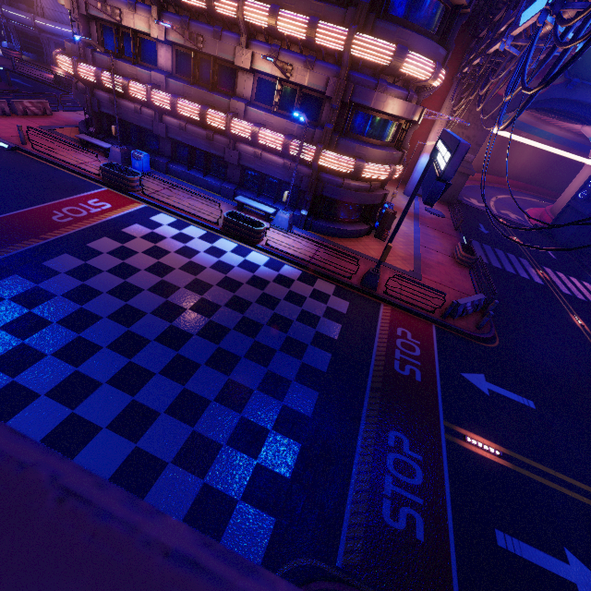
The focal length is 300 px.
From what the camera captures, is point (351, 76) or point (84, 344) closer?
point (84, 344)

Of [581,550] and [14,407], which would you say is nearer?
[14,407]

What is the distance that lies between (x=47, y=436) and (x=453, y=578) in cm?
961

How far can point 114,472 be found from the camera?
21.2ft

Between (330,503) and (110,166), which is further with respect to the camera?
(110,166)

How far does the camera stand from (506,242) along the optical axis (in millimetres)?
28484

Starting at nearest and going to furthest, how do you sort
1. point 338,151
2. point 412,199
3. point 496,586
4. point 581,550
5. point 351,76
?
point 496,586 < point 581,550 < point 412,199 < point 351,76 < point 338,151

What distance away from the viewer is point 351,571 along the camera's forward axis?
20.3 feet

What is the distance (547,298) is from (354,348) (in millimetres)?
17408

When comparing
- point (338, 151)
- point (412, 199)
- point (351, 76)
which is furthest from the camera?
point (338, 151)

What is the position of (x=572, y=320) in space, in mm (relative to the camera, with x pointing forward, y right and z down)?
(18469, 17286, 1587)

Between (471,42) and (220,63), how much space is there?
79.8 feet

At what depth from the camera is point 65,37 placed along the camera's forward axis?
35.8 metres

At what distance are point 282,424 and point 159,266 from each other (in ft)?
27.1

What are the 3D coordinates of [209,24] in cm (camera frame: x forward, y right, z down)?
(1474, -431, -1352)

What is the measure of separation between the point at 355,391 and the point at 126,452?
666 cm

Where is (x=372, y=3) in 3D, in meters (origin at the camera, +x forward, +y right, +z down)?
(12.65, 3.30, -12.51)

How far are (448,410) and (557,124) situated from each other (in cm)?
6570

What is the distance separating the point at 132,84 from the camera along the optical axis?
16.6m

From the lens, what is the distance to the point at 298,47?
14.1 meters

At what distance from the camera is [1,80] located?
26562mm

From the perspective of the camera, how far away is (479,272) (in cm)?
2075

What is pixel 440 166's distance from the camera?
8141mm
